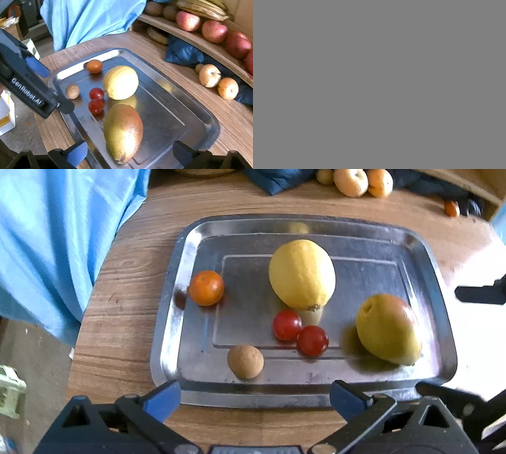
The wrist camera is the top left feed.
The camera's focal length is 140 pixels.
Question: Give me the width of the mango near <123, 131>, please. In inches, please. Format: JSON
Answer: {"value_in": 1.9}

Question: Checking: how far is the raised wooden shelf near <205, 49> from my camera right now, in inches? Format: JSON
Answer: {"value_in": 10.6}

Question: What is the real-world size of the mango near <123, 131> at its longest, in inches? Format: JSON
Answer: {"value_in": 2.9}

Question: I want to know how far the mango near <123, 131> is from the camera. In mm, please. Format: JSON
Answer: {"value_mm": 157}

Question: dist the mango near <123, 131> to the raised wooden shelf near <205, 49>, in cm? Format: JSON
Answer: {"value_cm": 25.8}

